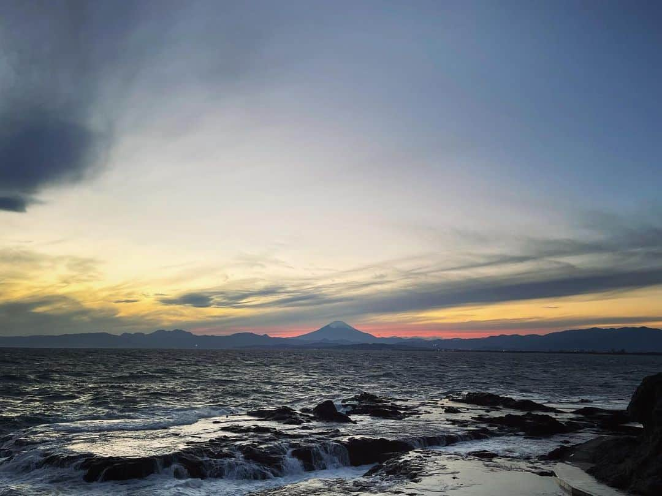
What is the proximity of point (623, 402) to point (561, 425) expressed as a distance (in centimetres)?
2390

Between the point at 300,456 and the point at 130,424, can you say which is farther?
the point at 130,424

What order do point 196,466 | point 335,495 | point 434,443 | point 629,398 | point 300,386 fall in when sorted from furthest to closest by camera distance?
point 300,386 > point 629,398 > point 434,443 > point 196,466 > point 335,495

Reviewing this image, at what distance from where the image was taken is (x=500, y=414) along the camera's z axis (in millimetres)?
38344

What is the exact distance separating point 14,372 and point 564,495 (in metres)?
81.7

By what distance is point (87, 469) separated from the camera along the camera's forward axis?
20203 mm

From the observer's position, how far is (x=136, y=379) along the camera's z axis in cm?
6525

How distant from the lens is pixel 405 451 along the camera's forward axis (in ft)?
80.7

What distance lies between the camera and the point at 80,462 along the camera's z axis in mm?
21000

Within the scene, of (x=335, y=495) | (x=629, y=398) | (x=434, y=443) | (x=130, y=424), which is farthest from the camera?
(x=629, y=398)

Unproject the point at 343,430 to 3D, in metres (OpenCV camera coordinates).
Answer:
(0.84, 12.30, 29.69)

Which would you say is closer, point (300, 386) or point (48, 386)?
point (48, 386)

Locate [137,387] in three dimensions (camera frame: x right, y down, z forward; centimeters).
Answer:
(-2437, 1757, 5566)

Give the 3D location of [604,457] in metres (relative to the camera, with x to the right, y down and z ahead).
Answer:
(11.72, 8.98, 18.95)

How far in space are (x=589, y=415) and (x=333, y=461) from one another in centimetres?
2484

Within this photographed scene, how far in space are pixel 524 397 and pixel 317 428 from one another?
3265 cm

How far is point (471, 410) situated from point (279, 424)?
1872 centimetres

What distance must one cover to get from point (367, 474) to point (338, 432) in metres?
8.31

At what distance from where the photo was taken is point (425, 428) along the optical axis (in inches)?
1193

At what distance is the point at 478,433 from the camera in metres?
29.1

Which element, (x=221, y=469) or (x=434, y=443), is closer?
(x=221, y=469)

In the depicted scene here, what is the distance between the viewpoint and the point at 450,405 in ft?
147

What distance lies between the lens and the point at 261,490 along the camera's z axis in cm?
1906
